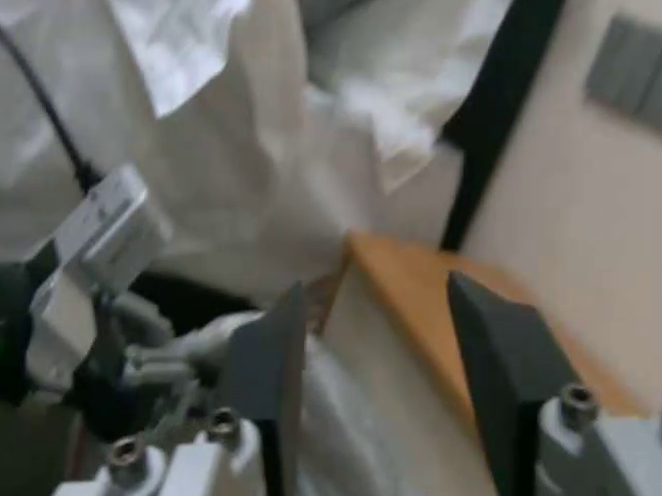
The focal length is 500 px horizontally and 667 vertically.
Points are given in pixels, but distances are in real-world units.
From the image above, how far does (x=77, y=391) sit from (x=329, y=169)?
0.43 m

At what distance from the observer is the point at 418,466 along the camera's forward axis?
0.49 meters

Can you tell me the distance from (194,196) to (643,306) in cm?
57.5

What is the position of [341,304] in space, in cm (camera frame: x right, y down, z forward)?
(1.3, 5.3, 62.0)

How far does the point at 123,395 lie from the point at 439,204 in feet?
1.92

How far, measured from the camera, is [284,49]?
478 mm

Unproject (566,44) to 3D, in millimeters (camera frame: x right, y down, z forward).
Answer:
(360, -234, 755)

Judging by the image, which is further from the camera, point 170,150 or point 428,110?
point 428,110

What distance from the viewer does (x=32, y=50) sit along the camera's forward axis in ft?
1.42

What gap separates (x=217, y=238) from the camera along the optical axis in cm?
57.8

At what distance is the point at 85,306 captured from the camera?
293mm

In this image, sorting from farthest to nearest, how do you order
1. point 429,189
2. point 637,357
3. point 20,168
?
point 429,189 > point 637,357 > point 20,168

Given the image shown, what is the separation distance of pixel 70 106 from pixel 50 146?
32 mm

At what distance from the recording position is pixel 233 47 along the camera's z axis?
425 millimetres

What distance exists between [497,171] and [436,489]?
1.595 feet

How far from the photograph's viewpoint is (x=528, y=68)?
0.77m

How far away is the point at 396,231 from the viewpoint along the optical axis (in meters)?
0.75

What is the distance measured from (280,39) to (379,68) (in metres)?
0.29

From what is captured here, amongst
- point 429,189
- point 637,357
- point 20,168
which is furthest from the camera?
point 429,189

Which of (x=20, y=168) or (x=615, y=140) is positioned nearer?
(x=20, y=168)

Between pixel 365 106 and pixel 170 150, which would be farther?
pixel 365 106

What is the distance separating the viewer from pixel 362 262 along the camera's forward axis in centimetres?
57.3

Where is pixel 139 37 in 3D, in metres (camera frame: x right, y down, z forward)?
(-0.165, -0.136, 0.433)
